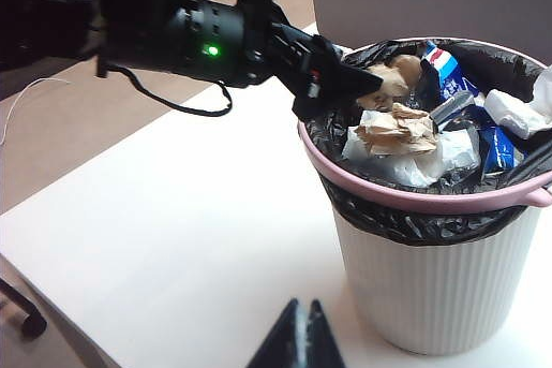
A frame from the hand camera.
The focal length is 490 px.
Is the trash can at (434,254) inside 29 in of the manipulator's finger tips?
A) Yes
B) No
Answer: A
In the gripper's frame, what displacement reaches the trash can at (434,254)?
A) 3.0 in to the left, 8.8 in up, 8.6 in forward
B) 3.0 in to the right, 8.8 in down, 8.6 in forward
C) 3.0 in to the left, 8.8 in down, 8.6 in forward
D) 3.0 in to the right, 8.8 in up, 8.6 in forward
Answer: B
